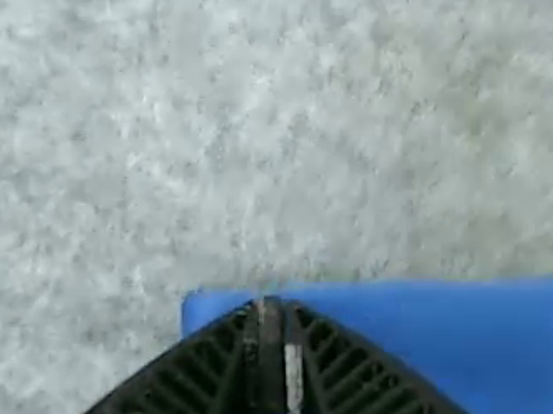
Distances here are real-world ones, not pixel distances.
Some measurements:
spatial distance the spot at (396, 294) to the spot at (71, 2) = 8.5 centimetres
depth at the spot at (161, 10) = 15.6 centimetres
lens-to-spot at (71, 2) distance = 15.2 centimetres
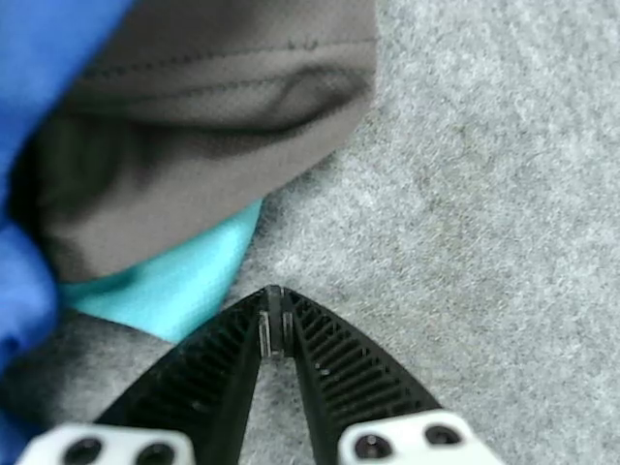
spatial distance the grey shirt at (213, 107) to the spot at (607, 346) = 16.7 centimetres
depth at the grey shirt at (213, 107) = 8.7 centimetres
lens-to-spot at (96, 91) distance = 8.0 centimetres
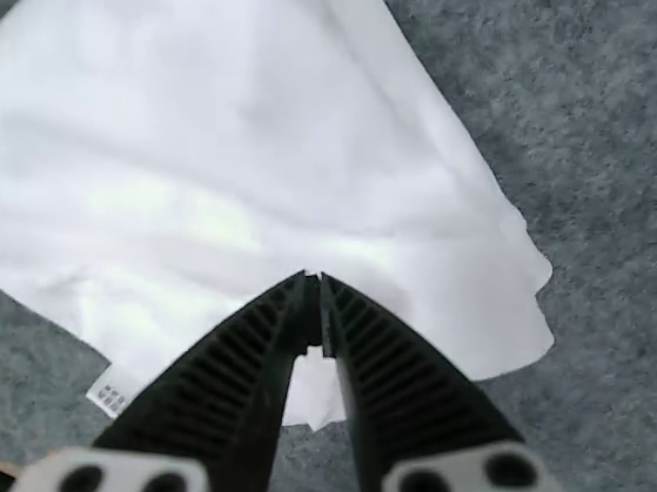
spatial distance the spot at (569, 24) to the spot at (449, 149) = 4.9 centimetres
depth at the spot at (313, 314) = 12.9 centimetres
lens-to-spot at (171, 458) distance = 8.0 centimetres
